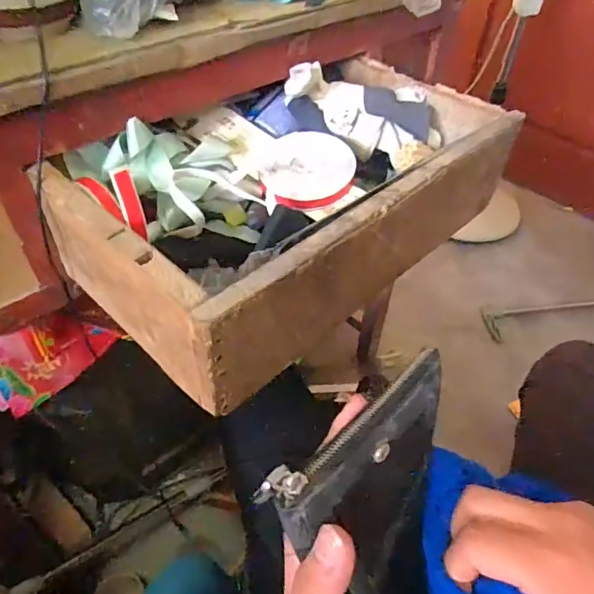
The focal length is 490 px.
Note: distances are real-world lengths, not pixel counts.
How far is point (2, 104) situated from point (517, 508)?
401mm

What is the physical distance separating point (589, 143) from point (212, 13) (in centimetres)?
156.1

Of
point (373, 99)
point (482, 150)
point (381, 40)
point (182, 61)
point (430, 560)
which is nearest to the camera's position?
point (430, 560)

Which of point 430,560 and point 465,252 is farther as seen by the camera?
point 465,252

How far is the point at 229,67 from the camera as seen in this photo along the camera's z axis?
1.596ft

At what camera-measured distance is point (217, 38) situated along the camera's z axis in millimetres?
433

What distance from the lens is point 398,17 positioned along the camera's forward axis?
23.17 inches

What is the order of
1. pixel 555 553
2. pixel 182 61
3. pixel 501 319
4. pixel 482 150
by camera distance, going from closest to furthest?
pixel 555 553 → pixel 182 61 → pixel 482 150 → pixel 501 319

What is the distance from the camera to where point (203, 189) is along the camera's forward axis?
433mm

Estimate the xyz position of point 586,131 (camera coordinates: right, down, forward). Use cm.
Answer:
(93.7, -53.7, 159.8)

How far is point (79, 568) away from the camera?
0.775m

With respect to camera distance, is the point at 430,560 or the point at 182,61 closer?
the point at 430,560

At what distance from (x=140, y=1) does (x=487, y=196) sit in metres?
0.389

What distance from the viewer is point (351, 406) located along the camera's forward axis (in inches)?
9.66

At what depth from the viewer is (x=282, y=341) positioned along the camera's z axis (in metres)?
0.373

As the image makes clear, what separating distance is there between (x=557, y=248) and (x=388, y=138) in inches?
46.29

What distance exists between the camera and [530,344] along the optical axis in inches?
50.41

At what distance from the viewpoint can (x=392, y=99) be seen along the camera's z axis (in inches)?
20.32

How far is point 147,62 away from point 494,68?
1.271 m

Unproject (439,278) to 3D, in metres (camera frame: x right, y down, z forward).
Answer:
(0.414, -0.055, 1.436)

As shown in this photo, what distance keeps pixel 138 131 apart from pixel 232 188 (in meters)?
0.092

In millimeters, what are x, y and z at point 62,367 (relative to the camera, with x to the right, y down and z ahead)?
(-294, 89, 619)

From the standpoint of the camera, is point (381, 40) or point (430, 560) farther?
point (381, 40)
